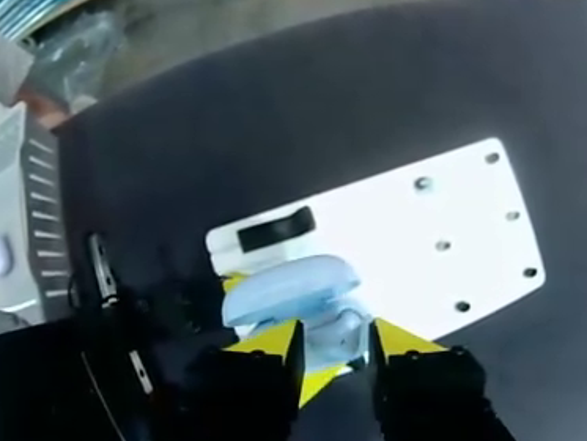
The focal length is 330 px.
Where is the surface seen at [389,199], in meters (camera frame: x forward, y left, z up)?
(0.281, -0.083, 0.018)

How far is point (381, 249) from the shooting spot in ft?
0.913

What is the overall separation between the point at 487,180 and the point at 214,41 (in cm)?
111.3

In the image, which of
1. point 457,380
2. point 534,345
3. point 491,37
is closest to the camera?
point 457,380

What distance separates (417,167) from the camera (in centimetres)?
28.1

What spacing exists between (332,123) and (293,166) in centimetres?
5.4

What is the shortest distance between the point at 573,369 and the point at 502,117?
11.99 inches

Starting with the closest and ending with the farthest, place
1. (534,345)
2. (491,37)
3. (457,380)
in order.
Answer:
(457,380) → (534,345) → (491,37)

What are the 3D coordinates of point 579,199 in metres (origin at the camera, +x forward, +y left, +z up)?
(0.266, -0.311, 0.019)

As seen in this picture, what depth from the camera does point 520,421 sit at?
255mm

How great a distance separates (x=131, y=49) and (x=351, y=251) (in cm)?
132.0

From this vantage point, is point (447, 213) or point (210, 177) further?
point (210, 177)

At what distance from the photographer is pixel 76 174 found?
1.047ft

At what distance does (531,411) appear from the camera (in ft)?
0.835

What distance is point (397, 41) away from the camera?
11.79 inches

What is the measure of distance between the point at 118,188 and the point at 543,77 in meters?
0.489

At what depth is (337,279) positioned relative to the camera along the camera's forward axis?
103 millimetres

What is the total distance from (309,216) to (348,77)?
0.483ft

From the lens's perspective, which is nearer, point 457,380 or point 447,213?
point 457,380

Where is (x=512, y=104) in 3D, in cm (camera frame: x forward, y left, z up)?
(28.3, -22.9, 12.3)

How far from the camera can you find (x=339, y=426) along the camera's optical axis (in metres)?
0.272

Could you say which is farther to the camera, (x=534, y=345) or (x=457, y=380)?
(x=534, y=345)

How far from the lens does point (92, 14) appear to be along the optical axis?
46.34 inches
